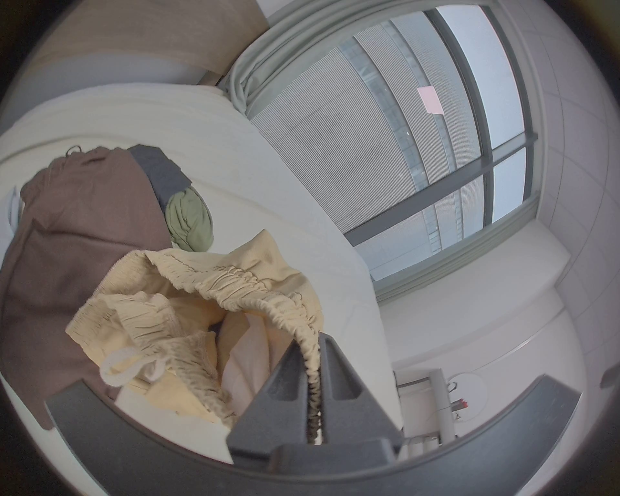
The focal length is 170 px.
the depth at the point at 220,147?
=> 0.479 m
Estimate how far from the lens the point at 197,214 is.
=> 0.276 m
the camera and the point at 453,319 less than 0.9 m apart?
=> no
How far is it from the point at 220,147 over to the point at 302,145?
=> 0.742 m
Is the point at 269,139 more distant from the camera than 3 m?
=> no
